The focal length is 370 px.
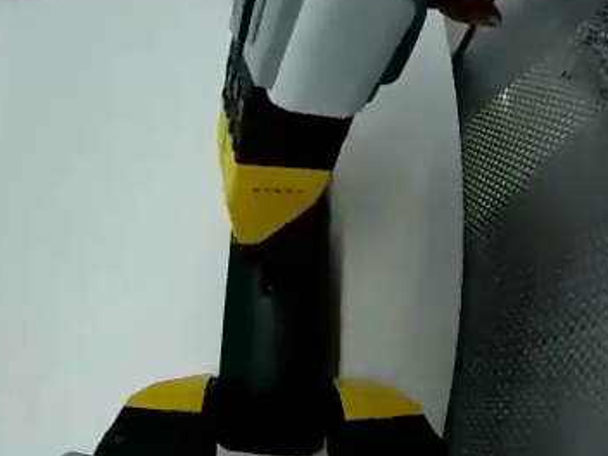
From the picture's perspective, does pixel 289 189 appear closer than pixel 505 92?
Yes

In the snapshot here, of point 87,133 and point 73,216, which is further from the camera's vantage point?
point 87,133

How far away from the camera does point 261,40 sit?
6.0cm

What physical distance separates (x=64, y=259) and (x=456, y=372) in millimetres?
180

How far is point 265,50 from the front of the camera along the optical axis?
5.9 cm

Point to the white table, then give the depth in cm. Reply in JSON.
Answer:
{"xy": [16, 202], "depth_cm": 15.4}

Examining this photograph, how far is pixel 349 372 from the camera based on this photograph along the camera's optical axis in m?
0.133

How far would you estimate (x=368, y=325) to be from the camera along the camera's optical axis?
14.1 centimetres

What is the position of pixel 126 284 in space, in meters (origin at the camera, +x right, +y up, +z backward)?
(-0.075, -0.025, -0.142)

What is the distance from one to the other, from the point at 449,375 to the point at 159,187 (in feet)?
0.505

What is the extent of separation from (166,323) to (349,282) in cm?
7.6

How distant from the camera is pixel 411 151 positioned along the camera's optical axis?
18.0cm

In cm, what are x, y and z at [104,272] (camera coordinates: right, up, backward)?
(-8.7, -2.1, -14.3)

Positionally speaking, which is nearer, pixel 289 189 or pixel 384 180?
pixel 289 189

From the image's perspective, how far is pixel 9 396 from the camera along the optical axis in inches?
4.40

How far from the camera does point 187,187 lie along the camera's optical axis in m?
0.164

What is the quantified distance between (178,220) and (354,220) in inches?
3.09

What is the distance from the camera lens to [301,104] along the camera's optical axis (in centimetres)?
6.6

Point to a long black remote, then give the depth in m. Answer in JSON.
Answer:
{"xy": [272, 323], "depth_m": 0.123}
